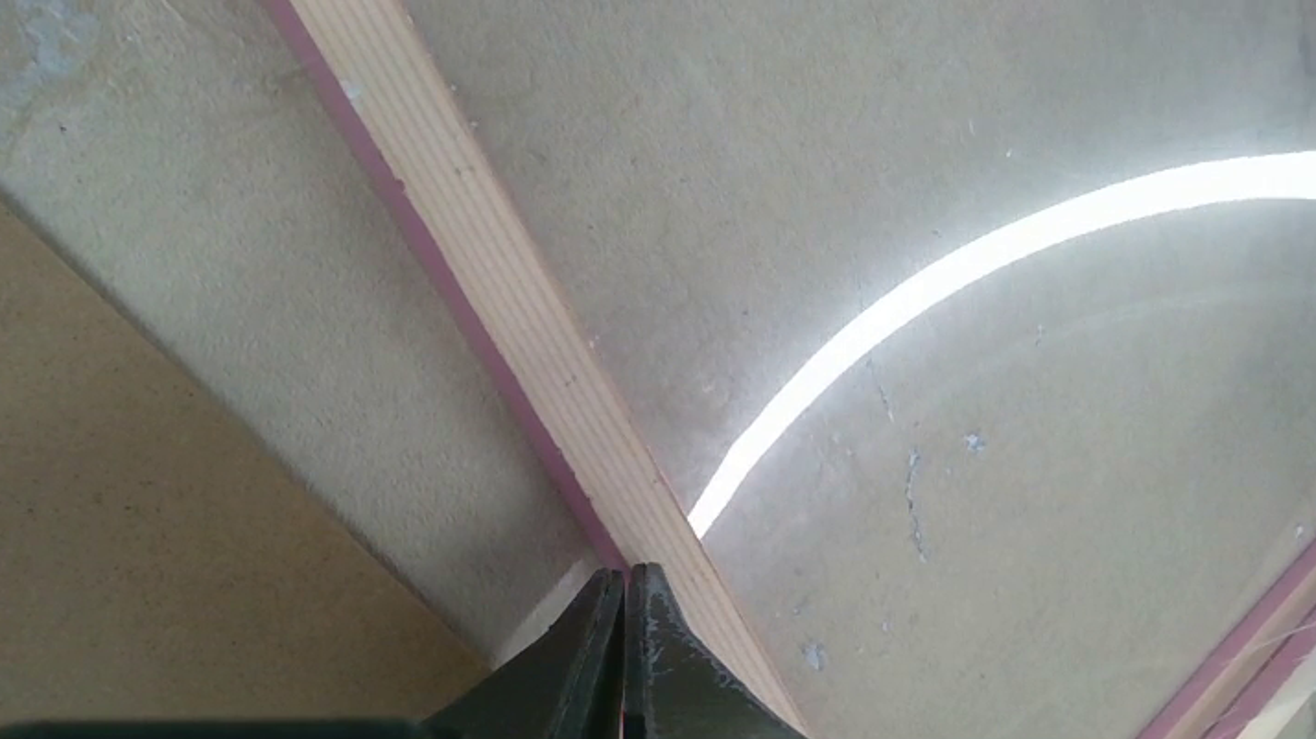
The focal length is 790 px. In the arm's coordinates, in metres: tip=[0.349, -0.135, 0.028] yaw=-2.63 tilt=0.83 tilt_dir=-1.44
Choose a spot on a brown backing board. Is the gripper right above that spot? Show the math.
Brown backing board: at (122, 575)
Spot straight below the gripper: (595, 562)
Offset right in the picture ≈ -0.083 m
Offset up in the picture ≈ 0.005 m
Picture right, in the arm's axes = (cos(yaw), sin(yaw)) = (cos(-2.63), sin(-2.63)) = (-0.872, -0.490)
Picture up, in the arm's axes = (-sin(yaw), cos(yaw)) = (0.490, -0.872)
Move = offset right × picture right + offset up × picture up = -0.083 × (-0.872, -0.490) + 0.005 × (0.490, -0.872) = (0.075, 0.036) m
Target = tip + move = (0.349, -0.135) + (0.075, 0.036) = (0.424, -0.099) m
Distance to move = √(0.075² + 0.036²) = 0.083 m
Lined up (within 0.02 m)? 0.083 ≥ 0.02, so no
